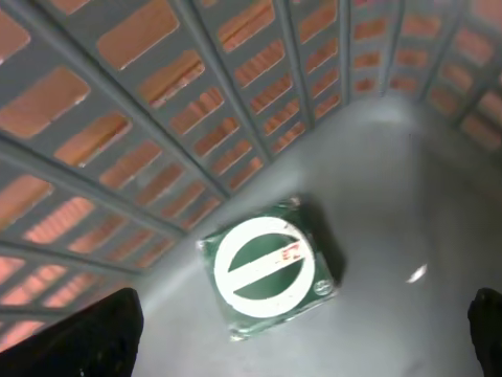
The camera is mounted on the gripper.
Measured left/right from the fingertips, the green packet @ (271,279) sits 0.017 meters left.
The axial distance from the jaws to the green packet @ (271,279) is 0.079 meters.
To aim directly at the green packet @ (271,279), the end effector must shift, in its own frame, down.
